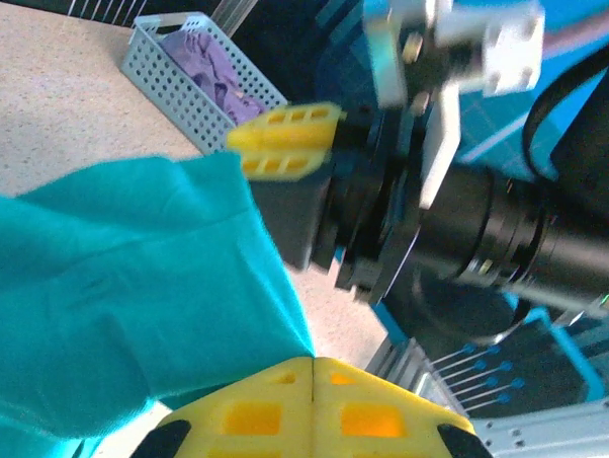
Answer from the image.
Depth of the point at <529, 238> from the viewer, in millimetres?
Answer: 170 mm.
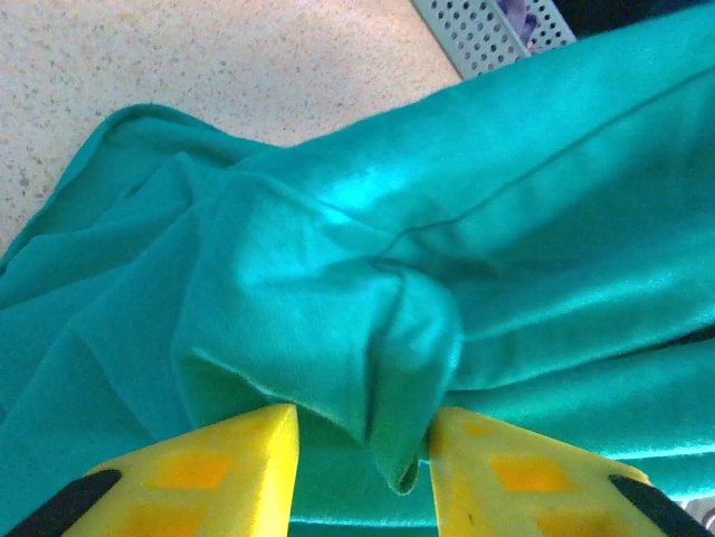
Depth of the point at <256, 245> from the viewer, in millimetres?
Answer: 102 mm.
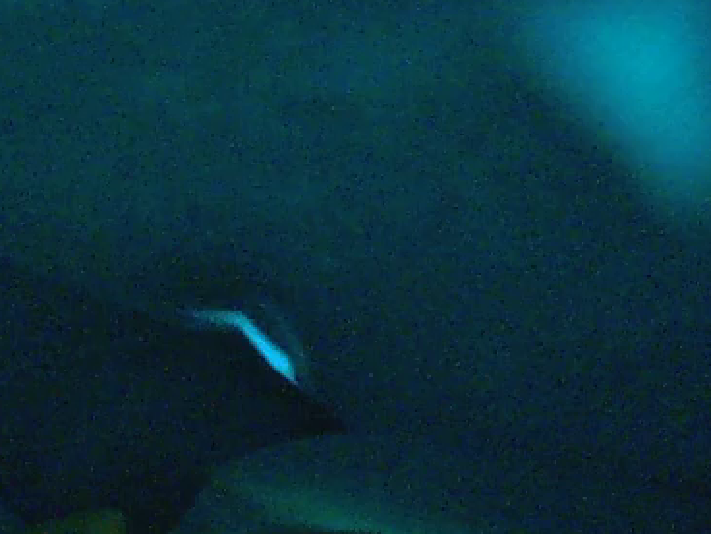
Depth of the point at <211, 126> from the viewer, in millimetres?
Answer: 104 mm.
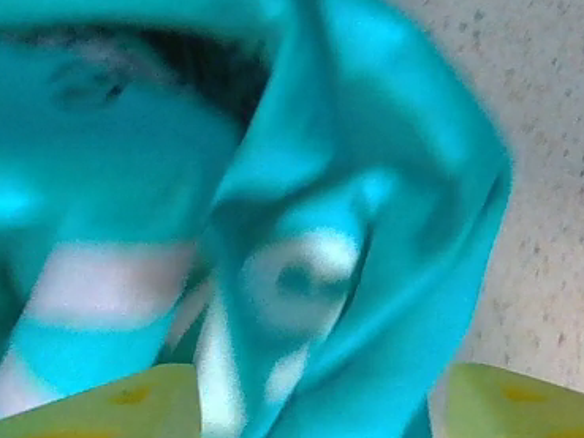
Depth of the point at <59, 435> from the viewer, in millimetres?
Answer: 75 mm.
